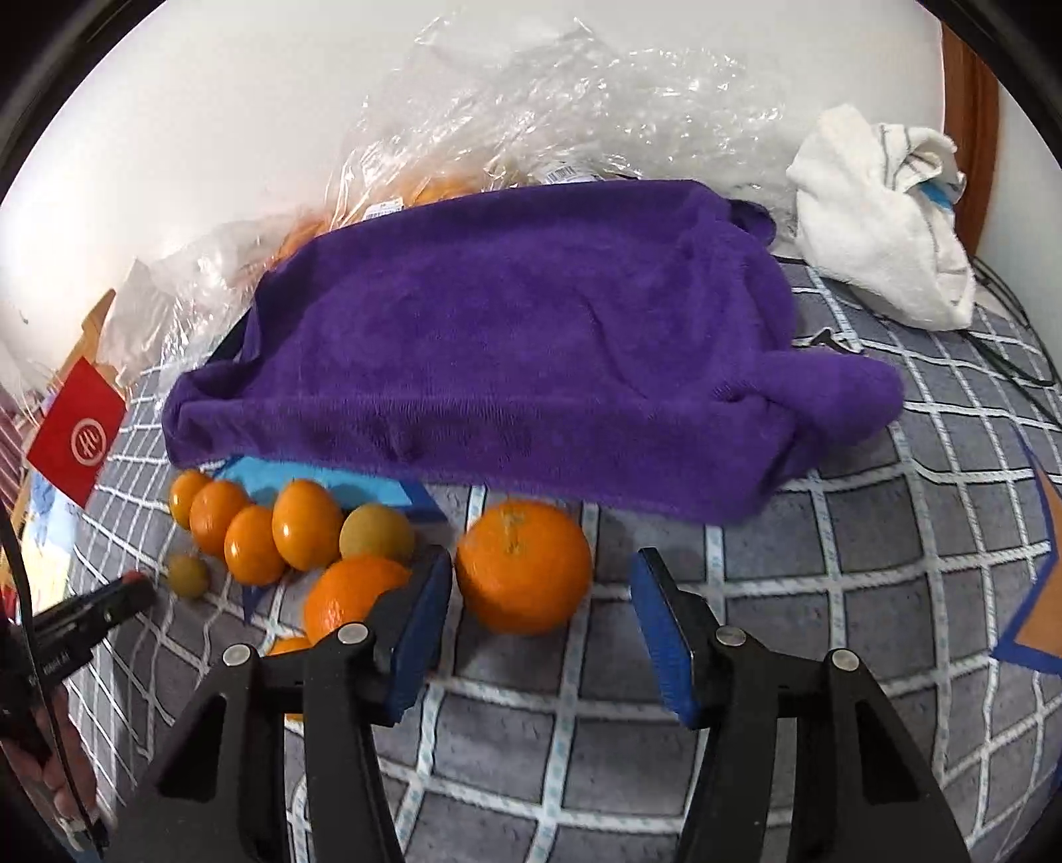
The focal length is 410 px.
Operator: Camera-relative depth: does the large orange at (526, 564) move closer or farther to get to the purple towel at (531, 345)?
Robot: farther
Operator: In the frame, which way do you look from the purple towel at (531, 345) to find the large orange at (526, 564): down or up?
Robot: down
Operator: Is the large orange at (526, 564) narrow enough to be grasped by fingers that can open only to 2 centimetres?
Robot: No.
